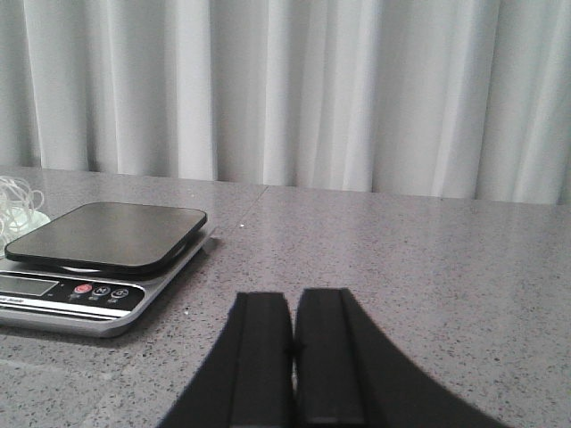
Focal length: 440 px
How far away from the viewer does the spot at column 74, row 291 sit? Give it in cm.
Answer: 32.6 cm
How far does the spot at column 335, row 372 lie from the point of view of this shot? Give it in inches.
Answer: 3.0 in
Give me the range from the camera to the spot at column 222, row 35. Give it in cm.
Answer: 69.7 cm
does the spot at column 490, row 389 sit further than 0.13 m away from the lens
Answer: yes
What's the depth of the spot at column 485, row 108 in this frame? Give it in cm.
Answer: 66.6 cm
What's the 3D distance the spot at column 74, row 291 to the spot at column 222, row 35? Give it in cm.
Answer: 50.0 cm
